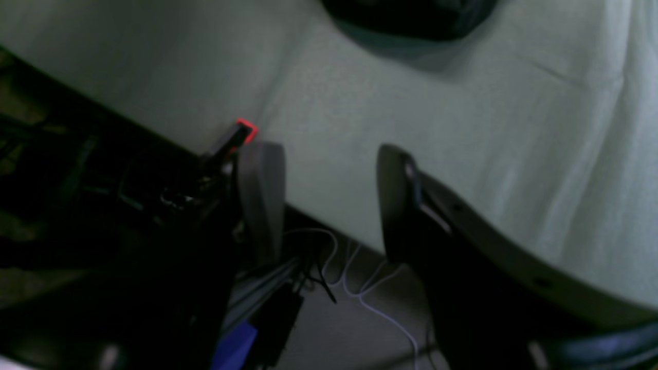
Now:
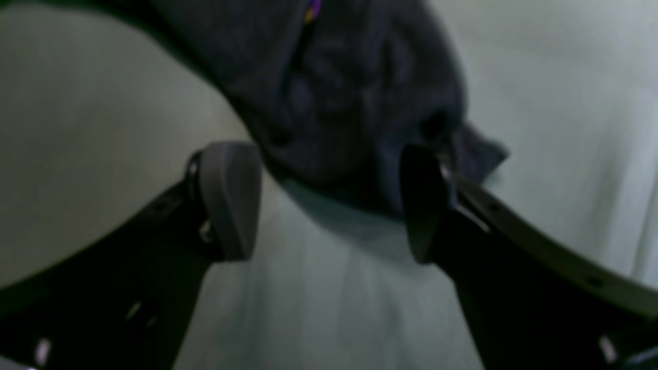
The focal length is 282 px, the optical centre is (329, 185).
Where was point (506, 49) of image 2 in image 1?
out of view
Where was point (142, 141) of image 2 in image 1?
[250, 14]
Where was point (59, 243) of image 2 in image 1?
[211, 84]
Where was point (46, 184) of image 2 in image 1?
[194, 50]
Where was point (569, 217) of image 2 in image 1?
[585, 28]
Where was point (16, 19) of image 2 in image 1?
out of view
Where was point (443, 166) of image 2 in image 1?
on the gripper
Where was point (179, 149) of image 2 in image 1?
[276, 16]
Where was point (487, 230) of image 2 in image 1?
on the gripper
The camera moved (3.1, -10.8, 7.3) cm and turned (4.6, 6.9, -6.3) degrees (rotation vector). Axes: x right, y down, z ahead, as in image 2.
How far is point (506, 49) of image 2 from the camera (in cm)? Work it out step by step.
In image 1: out of view, so can't triangulate
Depth: about 21.4 cm
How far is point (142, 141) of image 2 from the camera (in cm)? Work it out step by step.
In image 1: (250, 14)
Lens distortion: small
Without the rotation = (250, 14) rotated by (-4.6, -6.9, 6.3) degrees = (235, 29)
Disparity in y = 29 - 141 = -112 px
Pixels from centre = 29 - 185 = -156 px
Depth = (focal length * move down - pixels from centre * move ahead) / disparity = (282 * (-10.8) - (-156) * 7.3) / (-112) = (-3045.6 - (-1138.8)) / (-112) = -1906.8 / (-112) = 17.0 cm
